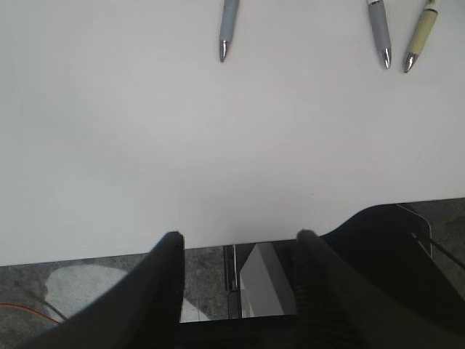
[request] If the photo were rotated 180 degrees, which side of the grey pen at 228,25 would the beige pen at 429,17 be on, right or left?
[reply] left
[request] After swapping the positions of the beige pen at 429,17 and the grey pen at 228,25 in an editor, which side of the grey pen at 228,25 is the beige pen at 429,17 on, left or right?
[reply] left
